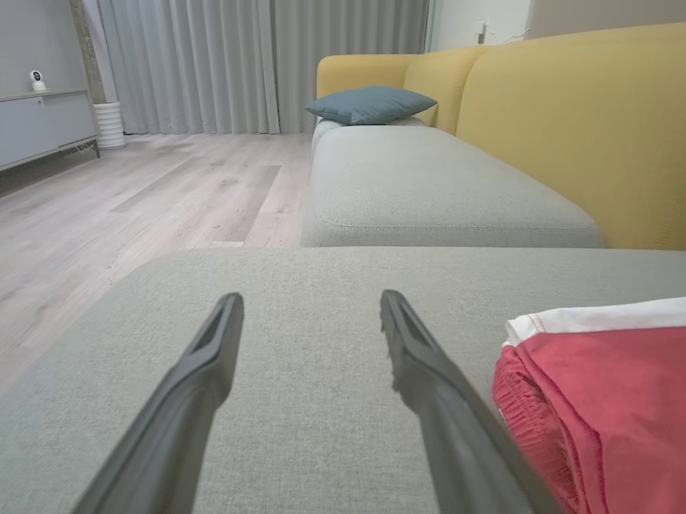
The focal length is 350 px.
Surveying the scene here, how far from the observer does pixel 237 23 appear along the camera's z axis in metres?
3.194

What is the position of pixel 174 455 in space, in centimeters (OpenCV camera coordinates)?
(-2.9, 3.5, 5.6)

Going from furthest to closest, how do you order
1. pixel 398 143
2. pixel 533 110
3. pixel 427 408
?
1. pixel 398 143
2. pixel 533 110
3. pixel 427 408

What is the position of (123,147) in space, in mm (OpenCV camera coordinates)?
(-1957, -989, 2964)

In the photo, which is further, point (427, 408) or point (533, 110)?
point (533, 110)

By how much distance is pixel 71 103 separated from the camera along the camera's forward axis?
2270 mm

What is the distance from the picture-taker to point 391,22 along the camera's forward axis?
3.305 meters

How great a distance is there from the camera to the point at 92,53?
2.647m

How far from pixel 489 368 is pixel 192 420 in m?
0.257

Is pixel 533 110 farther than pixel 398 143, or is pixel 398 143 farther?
pixel 398 143

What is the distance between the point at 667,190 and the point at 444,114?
123.0 centimetres

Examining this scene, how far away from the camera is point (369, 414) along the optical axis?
23.4 cm

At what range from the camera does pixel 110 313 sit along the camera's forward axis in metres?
0.339

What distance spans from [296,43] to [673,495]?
387.4 centimetres

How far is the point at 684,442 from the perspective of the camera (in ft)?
0.530

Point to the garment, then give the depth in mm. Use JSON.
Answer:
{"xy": [631, 400], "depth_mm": 178}

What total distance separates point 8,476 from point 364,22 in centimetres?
388.7

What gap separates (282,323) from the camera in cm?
31.6
